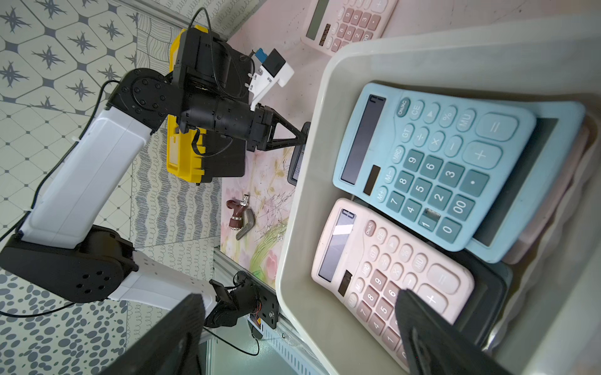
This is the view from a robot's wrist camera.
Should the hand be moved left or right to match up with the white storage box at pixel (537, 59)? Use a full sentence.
In this image, the white storage box at pixel (537, 59) sits on the gripper's right.
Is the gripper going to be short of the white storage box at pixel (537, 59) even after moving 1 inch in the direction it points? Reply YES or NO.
YES
